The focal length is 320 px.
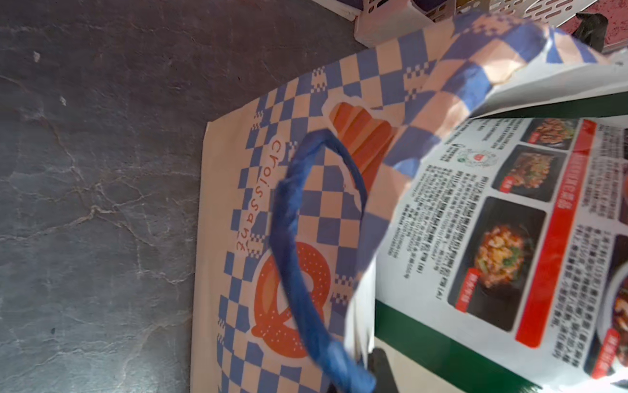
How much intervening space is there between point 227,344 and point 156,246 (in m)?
0.109

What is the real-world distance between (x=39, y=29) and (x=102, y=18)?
0.037 m

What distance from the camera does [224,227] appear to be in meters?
0.235

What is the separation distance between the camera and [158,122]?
0.277 m

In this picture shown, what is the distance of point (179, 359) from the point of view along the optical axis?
28.4cm

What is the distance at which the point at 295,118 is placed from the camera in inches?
6.93

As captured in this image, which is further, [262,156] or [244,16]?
[244,16]

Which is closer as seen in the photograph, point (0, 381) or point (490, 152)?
point (490, 152)

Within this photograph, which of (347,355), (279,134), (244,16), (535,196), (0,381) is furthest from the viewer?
(244,16)

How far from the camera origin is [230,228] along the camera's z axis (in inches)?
8.94

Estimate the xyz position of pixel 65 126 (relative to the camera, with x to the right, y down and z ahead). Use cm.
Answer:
(-16.7, -4.6, 24.9)

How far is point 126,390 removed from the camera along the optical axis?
0.873 feet

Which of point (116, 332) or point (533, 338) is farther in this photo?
point (116, 332)

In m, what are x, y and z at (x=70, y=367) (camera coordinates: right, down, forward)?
(-0.160, 0.107, 0.250)

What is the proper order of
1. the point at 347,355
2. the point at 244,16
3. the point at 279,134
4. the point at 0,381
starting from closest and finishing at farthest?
the point at 347,355, the point at 279,134, the point at 0,381, the point at 244,16

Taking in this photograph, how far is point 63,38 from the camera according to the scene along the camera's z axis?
0.814 feet

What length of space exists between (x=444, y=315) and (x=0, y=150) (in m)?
0.277

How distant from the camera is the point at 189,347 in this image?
288 millimetres

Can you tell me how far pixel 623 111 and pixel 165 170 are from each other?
0.977ft

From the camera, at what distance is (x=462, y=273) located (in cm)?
11.7

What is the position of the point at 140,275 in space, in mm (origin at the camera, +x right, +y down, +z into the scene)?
(-128, 55, 270)

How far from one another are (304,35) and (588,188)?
0.313 meters

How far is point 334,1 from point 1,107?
29.4cm
